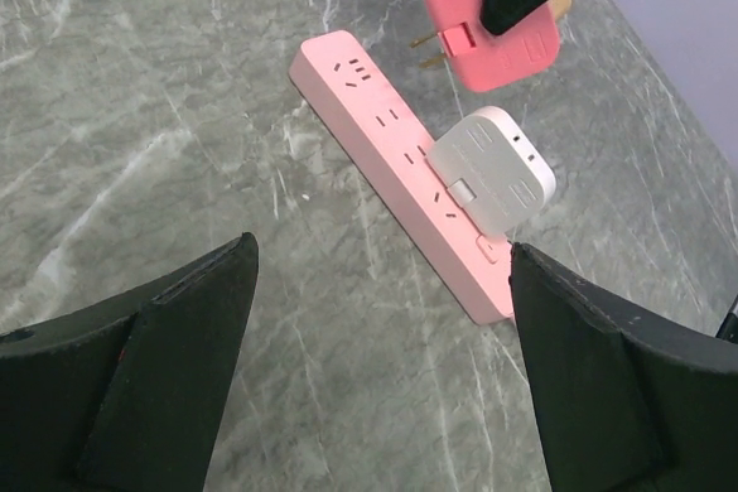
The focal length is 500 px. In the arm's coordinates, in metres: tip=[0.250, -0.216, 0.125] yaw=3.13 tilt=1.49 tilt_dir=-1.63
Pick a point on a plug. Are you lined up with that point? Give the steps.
Plug: at (486, 62)
Going straight down, the gripper lands at: (264, 344)
Offset right in the image ≈ 0.061 m
Offset up in the image ≈ 0.132 m
Image right, in the arm's axes = (cos(yaw), sin(yaw)) = (cos(3.13), sin(3.13)) = (-1.000, 0.012)
Image up, in the arm's axes = (-sin(yaw), cos(yaw)) = (-0.012, -1.000)
Move = offset right × image right + offset up × image up = 0.061 × (-1.000, 0.012) + 0.132 × (-0.012, -1.000) = (-0.063, -0.131) m
New position = tip + move = (0.250, -0.216) + (-0.063, -0.131) = (0.187, -0.347) m
Distance to move = √((-0.063)² + (-0.131)²) = 0.145 m
Lined up (within 0.02 m)? 0.145 ≥ 0.02, so no
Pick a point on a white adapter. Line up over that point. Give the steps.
White adapter: at (497, 177)
Going straight down, the gripper lands at: (264, 344)
Offset right in the image ≈ 0.092 m
Offset up in the image ≈ 0.089 m
Image right, in the arm's axes = (cos(yaw), sin(yaw)) = (cos(3.13), sin(3.13)) = (-1.000, 0.012)
Image up, in the arm's axes = (-sin(yaw), cos(yaw)) = (-0.012, -1.000)
Move = offset right × image right + offset up × image up = 0.092 × (-1.000, 0.012) + 0.089 × (-0.012, -1.000) = (-0.093, -0.088) m
New position = tip + move = (0.250, -0.216) + (-0.093, -0.088) = (0.157, -0.304) m
Distance to move = √((-0.093)² + (-0.088)²) = 0.128 m
Lined up already (within 0.02 m)? 0.128 ≥ 0.02, so no
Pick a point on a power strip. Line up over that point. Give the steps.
Power strip: at (334, 75)
Going straight down, the gripper lands at: (264, 344)
Offset right in the image ≈ 0.005 m
Offset up in the image ≈ 0.152 m
Image right, in the arm's axes = (cos(yaw), sin(yaw)) = (cos(3.13), sin(3.13)) = (-1.000, 0.012)
Image up, in the arm's axes = (-sin(yaw), cos(yaw)) = (-0.012, -1.000)
Move = offset right × image right + offset up × image up = 0.005 × (-1.000, 0.012) + 0.152 × (-0.012, -1.000) = (-0.007, -0.152) m
New position = tip + move = (0.250, -0.216) + (-0.007, -0.152) = (0.243, -0.368) m
Distance to move = √((-0.007)² + (-0.152)²) = 0.152 m
Lined up already (within 0.02 m)? 0.152 ≥ 0.02, so no
